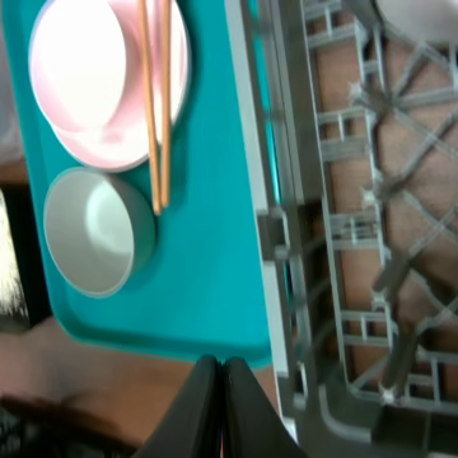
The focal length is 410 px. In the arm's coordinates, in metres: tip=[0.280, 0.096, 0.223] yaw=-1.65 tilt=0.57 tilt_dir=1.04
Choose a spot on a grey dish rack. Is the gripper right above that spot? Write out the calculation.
Grey dish rack: pixel (369, 411)
Going straight down, the gripper lands at: (381, 226)
Gap right in the image ~ 0.005 m, ignoring height (the point only appears left of the landing spot because of the viewpoint)
Gap up in the image ~ -0.129 m
Image right, in the arm's axes = (cos(yaw), sin(yaw)) = (cos(-1.65), sin(-1.65)) = (-0.079, -0.997)
Image up, in the arm's axes = (-sin(yaw), cos(yaw)) = (0.997, -0.079)
Move = gap right * image right + gap up * image up = 0.005 * (-0.079, -0.997) + (-0.129) * (0.997, -0.079) = (-0.129, 0.005) m
Goal = tip + move = (0.280, 0.096) + (-0.129, 0.005) = (0.151, 0.101) m
Length of the move = sqrt((-0.129)**2 + 0.005**2) = 0.129 m
Lined up (within 0.02 m)? 0.129 >= 0.02, so no
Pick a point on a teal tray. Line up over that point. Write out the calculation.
Teal tray: pixel (186, 312)
Going straight down, the gripper lands at: (381, 226)
Gap right in the image ~ -0.172 m
Gap up in the image ~ -0.104 m
Image right, in the arm's axes = (cos(yaw), sin(yaw)) = (cos(-1.65), sin(-1.65)) = (-0.079, -0.997)
Image up, in the arm's axes = (-sin(yaw), cos(yaw)) = (0.997, -0.079)
Move = gap right * image right + gap up * image up = -0.172 * (-0.079, -0.997) + (-0.104) * (0.997, -0.079) = (-0.090, 0.180) m
Goal = tip + move = (0.280, 0.096) + (-0.090, 0.180) = (0.190, 0.276) m
Length of the move = sqrt((-0.090)**2 + 0.180**2) = 0.201 m
Lined up before the move (within 0.02 m)? 0.201 >= 0.02, so no
